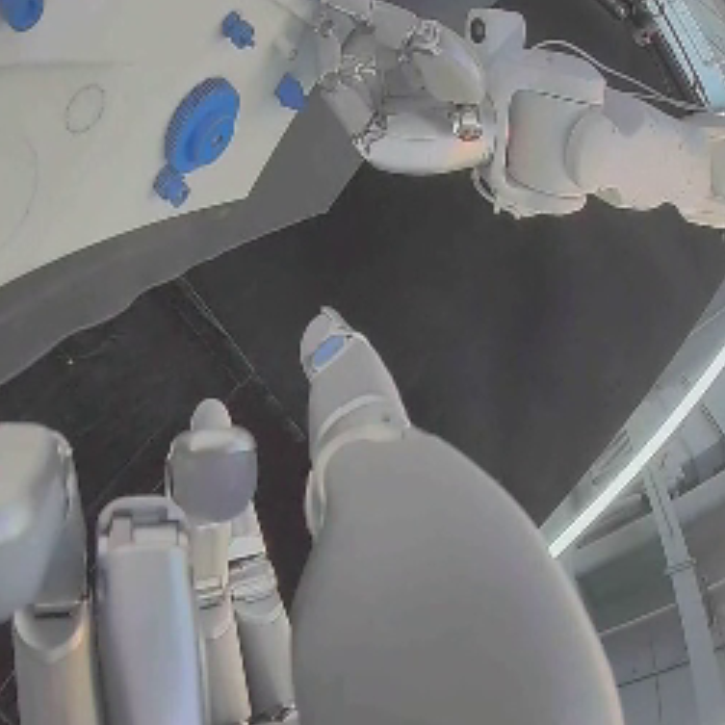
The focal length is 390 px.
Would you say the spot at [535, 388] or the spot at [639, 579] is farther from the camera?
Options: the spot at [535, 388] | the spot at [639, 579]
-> the spot at [639, 579]
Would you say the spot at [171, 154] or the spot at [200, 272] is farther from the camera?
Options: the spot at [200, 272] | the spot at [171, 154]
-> the spot at [200, 272]
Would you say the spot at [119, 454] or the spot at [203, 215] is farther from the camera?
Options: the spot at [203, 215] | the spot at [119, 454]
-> the spot at [119, 454]
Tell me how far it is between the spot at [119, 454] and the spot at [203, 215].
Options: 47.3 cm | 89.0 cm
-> 47.3 cm
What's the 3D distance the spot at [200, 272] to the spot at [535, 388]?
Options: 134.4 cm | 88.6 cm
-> 88.6 cm
